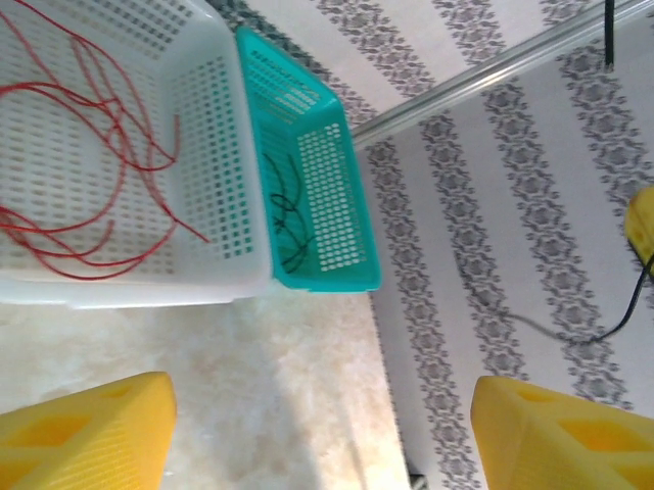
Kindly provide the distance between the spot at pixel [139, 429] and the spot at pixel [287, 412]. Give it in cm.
49 centimeters
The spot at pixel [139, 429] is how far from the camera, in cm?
8 centimeters
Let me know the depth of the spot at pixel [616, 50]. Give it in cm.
67 centimeters
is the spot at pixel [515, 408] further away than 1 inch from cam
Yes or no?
yes
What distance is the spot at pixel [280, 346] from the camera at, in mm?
560 millimeters
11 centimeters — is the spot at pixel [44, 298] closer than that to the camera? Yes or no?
no
